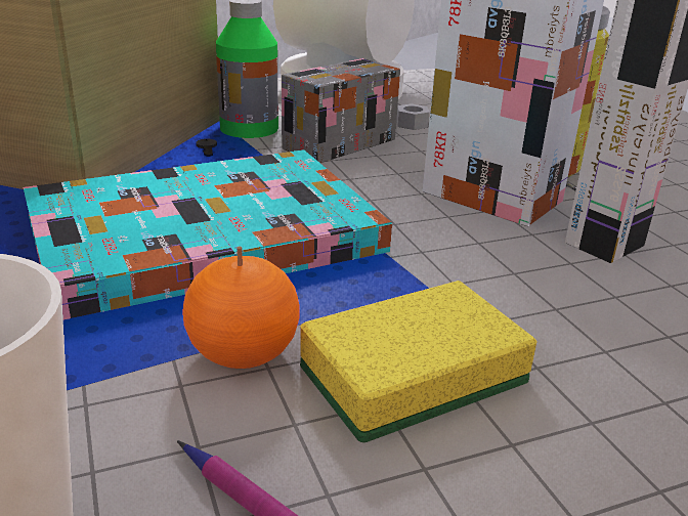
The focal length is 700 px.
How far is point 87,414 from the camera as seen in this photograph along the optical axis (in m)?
0.337

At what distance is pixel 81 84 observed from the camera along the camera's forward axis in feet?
1.693

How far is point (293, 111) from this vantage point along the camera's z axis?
63.5 centimetres

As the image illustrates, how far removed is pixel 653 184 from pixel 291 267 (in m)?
0.255

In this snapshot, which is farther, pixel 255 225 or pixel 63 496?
pixel 255 225

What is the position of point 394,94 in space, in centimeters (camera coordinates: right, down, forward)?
(4.9, -15.7, 67.4)

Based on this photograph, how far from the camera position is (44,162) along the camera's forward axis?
542mm

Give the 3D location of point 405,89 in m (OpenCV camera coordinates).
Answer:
(0.076, -0.207, 0.864)

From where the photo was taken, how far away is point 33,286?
0.248 meters

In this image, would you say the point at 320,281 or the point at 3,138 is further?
the point at 3,138

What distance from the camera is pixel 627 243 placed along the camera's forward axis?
49.3cm

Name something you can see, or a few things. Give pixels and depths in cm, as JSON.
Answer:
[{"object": "box", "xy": [339, 108], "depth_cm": 62.7}, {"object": "book", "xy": [195, 226], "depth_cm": 46.5}, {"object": "nut", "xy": [413, 117], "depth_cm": 72.3}, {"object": "sponge", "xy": [414, 357], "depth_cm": 33.9}]

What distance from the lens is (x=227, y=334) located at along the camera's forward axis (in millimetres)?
341

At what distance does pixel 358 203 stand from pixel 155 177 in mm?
159

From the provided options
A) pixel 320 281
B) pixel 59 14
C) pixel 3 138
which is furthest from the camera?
pixel 3 138

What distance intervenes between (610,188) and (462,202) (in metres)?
0.125

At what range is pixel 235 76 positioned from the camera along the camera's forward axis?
2.163ft

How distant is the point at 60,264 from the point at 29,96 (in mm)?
173
